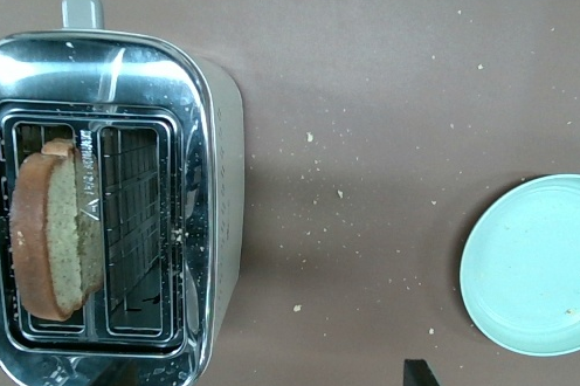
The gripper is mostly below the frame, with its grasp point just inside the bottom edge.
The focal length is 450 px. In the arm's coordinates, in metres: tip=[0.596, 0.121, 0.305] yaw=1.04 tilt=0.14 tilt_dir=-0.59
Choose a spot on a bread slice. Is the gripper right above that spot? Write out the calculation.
Bread slice: at (55, 233)
Where the gripper would land: (291, 189)
Offset right in the image ≈ -0.127 m
Offset up in the image ≈ 0.024 m (measured in the arm's xy plane; from this camera angle, the point appears below the landing spot)
Image right, in the arm's axes = (cos(yaw), sin(yaw)) = (cos(1.04), sin(1.04)) = (0.506, 0.862)
Image up, in the arm's axes = (-sin(yaw), cos(yaw)) = (-0.862, 0.506)
Move = offset right × image right + offset up × image up = -0.127 × (0.506, 0.862) + 0.024 × (-0.862, 0.506) = (-0.085, -0.097) m
Target = tip + move = (0.596, 0.121) + (-0.085, -0.097) = (0.511, 0.024) m
Length of the move = √((-0.085)² + (-0.097)²) = 0.129 m
Lined up (within 0.02 m)? 0.129 ≥ 0.02, so no
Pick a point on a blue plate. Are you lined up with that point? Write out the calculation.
Blue plate: at (554, 274)
Where the gripper would land: (291, 189)
Offset right in the image ≈ 0.282 m
Offset up in the image ≈ -0.100 m
Image right, in the arm's axes = (cos(yaw), sin(yaw)) = (cos(1.04), sin(1.04)) = (0.506, 0.862)
Image up, in the arm's axes = (-sin(yaw), cos(yaw)) = (-0.862, 0.506)
Move = offset right × image right + offset up × image up = 0.282 × (0.506, 0.862) + (-0.100) × (-0.862, 0.506) = (0.229, 0.192) m
Target = tip + move = (0.596, 0.121) + (0.229, 0.192) = (0.825, 0.313) m
Length of the move = √(0.229² + 0.192²) = 0.299 m
Lined up (within 0.02 m)? 0.299 ≥ 0.02, so no
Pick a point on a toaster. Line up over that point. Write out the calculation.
Toaster: at (149, 111)
Where the gripper would land: (291, 189)
Offset right in the image ≈ -0.079 m
Offset up in the image ≈ 0.088 m
Image right, in the arm's axes = (cos(yaw), sin(yaw)) = (cos(1.04), sin(1.04)) = (0.506, 0.862)
Image up, in the arm's axes = (-sin(yaw), cos(yaw)) = (-0.862, 0.506)
Move = offset right × image right + offset up × image up = -0.079 × (0.506, 0.862) + 0.088 × (-0.862, 0.506) = (-0.116, -0.024) m
Target = tip + move = (0.596, 0.121) + (-0.116, -0.024) = (0.480, 0.097) m
Length of the move = √((-0.116)² + (-0.024)²) = 0.118 m
Lined up to begin with (within 0.02 m)? 0.118 ≥ 0.02, so no
